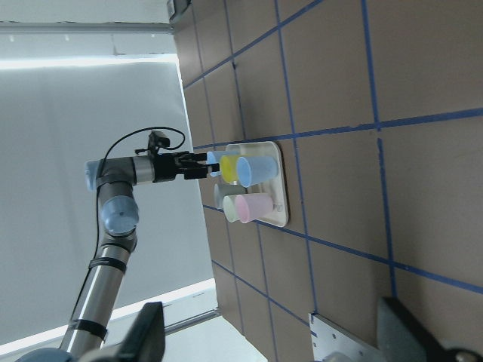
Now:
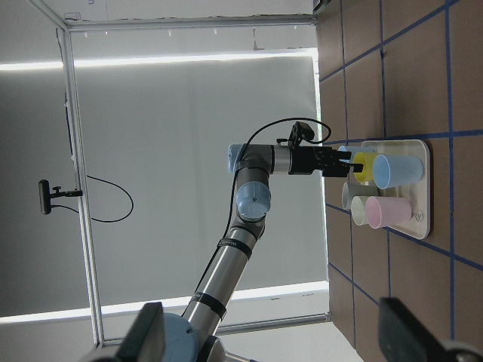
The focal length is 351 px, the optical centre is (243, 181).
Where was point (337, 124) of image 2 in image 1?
[204, 129]
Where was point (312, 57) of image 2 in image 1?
[175, 63]
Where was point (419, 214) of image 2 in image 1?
[279, 205]
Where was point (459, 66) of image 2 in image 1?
[293, 78]
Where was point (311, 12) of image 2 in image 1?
[167, 21]
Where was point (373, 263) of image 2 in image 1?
[248, 254]
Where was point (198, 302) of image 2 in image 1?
[76, 330]
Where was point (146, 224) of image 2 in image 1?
[8, 254]
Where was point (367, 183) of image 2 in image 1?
[235, 183]
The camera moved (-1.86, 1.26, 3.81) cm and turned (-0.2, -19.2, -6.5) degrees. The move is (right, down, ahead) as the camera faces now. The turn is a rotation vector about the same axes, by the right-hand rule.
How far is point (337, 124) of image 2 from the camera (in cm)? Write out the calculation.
Match in image 1: (204, 129)
Lens distortion: small
Corrected for the turn = (204, 129) rotated by (0.2, 19.2, 6.5) degrees = (329, 129)
Parallax in x = 329 − 337 = -8 px, too small to triangulate
Estimated depth ≈ 120.7 cm
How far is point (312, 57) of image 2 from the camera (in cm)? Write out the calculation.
Match in image 1: (175, 63)
Lens distortion: small
Corrected for the turn = (175, 63) rotated by (0.2, 19.2, 6.5) degrees = (307, 62)
Parallax in x = 307 − 312 = -5 px, too small to triangulate
Estimated depth ≈ 155.6 cm
